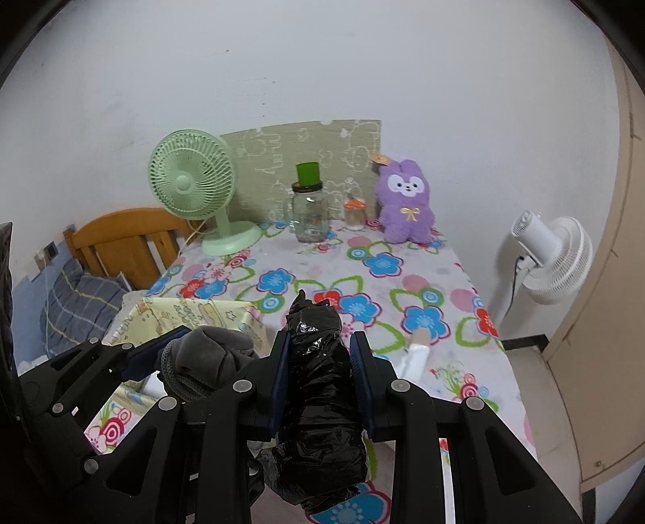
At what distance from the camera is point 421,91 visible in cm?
46.1

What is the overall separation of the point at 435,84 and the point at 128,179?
1017 millimetres

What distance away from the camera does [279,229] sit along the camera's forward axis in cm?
67.1

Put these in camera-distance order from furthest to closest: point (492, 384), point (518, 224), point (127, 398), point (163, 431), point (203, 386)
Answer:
point (518, 224), point (492, 384), point (127, 398), point (203, 386), point (163, 431)

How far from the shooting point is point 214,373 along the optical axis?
10.6 cm

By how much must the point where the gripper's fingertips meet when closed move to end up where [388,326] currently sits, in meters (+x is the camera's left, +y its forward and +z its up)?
(-0.101, 0.233, -0.040)

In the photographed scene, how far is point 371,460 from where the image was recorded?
207 millimetres

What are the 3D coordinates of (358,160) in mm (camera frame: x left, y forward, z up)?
(-100, 599, 304)

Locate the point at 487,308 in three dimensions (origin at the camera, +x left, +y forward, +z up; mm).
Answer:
(-681, 841, -130)

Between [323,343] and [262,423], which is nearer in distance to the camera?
[262,423]

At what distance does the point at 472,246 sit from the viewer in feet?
2.295

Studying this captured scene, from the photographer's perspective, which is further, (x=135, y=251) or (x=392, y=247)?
(x=135, y=251)

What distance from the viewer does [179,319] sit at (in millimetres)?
311

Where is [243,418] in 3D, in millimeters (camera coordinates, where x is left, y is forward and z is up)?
(24, 66, -44)

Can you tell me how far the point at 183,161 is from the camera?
1.330 ft

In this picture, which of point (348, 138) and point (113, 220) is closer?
point (348, 138)

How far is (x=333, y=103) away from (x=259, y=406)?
652 mm

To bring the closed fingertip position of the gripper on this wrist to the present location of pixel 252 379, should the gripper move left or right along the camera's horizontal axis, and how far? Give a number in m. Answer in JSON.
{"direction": "left", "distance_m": 0.026}

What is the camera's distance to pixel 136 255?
0.806m

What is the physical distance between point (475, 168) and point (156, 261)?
1160 mm

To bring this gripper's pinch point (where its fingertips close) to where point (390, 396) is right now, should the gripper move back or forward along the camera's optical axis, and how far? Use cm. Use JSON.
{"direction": "back", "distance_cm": 5.6}

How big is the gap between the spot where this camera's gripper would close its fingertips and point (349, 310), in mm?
274

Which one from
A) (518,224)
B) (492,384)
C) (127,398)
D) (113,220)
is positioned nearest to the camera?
(127,398)

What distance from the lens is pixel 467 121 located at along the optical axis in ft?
1.584

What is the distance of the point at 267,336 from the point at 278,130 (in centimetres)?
51.5

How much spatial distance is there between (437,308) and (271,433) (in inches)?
15.01

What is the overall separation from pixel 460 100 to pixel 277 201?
0.601 metres
